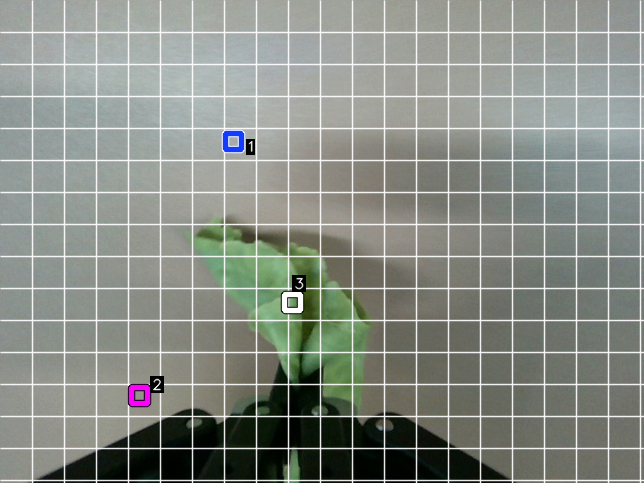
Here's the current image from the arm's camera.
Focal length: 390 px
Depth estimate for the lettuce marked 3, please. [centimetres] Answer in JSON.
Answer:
{"result_cm": 14.7}
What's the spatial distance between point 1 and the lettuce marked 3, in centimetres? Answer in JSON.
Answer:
{"result_cm": 7.7}
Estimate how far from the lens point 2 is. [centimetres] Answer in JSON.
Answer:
{"result_cm": 20.9}
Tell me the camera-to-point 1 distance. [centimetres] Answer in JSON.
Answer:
{"result_cm": 17.1}
